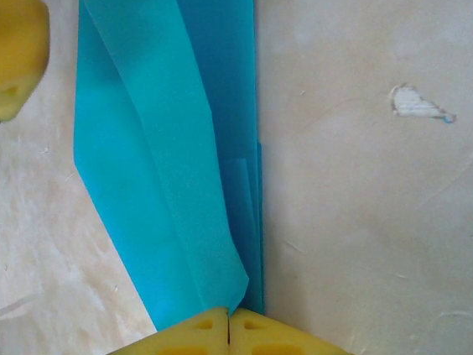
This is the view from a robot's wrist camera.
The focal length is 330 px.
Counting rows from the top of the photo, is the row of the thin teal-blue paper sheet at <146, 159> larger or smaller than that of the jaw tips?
smaller
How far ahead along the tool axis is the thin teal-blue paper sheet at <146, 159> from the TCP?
4.4 cm
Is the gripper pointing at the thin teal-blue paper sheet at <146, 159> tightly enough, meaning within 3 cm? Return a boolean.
false
